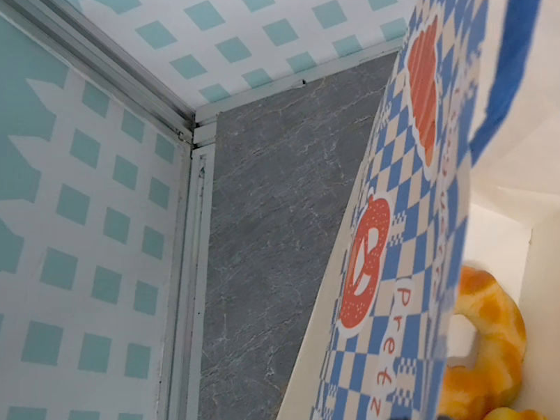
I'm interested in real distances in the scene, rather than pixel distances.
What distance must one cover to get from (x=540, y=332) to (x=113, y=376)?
0.392 metres

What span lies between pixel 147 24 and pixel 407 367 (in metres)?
0.515

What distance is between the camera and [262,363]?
439 millimetres

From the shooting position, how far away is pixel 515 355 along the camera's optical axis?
292mm

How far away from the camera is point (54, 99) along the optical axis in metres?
0.522

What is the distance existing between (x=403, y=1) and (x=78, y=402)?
0.469 metres

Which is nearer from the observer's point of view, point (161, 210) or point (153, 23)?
point (153, 23)

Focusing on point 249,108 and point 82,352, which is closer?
point 82,352

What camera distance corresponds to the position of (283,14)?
1.686 ft

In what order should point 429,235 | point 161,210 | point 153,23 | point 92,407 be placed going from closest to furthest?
point 429,235, point 92,407, point 153,23, point 161,210

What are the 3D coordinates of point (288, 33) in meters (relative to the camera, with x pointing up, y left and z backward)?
(0.186, -0.013, -0.533)

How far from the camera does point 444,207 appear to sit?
0.294 ft

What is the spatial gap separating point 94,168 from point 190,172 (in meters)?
0.103

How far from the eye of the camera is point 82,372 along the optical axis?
48.2 centimetres

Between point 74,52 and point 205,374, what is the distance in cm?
32.2

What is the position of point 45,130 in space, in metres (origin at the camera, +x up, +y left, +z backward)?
(0.071, 0.203, -0.508)

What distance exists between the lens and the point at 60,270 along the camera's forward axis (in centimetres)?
48.7

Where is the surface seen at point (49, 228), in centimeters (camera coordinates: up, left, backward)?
(-1.2, 19.0, -48.7)

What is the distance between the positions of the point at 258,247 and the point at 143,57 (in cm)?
24.9

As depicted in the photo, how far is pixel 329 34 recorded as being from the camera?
53.1cm

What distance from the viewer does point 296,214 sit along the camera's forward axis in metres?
0.479

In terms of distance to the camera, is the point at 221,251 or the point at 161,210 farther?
the point at 161,210

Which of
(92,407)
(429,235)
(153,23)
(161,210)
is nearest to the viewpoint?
(429,235)
